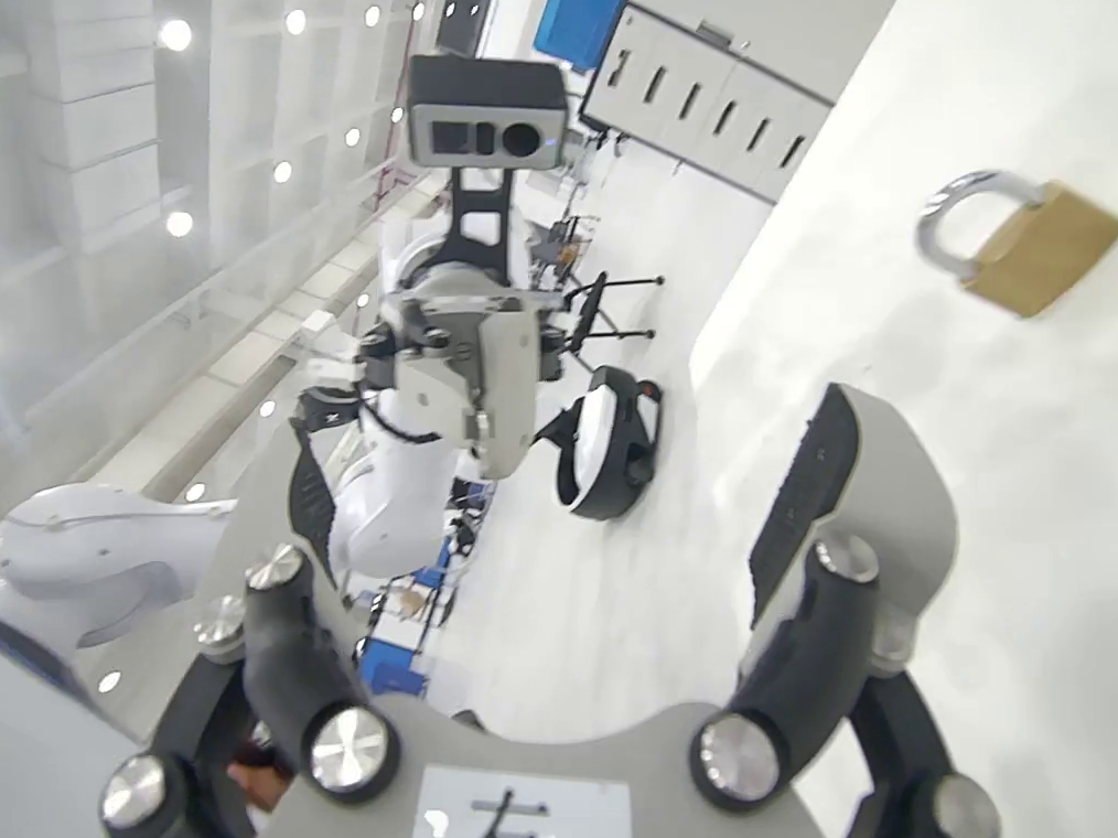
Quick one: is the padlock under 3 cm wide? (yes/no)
no
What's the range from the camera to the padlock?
17.4 cm
